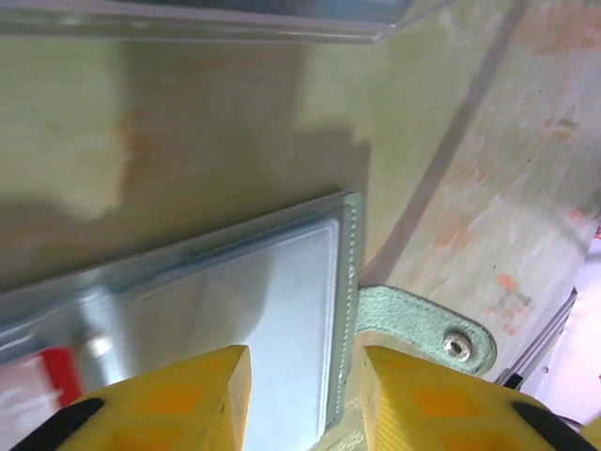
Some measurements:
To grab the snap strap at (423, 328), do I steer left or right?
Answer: right
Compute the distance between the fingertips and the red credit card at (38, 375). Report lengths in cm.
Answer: ~5.6 cm
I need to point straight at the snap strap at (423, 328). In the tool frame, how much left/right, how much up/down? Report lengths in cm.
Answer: right 4.2 cm, down 2.4 cm
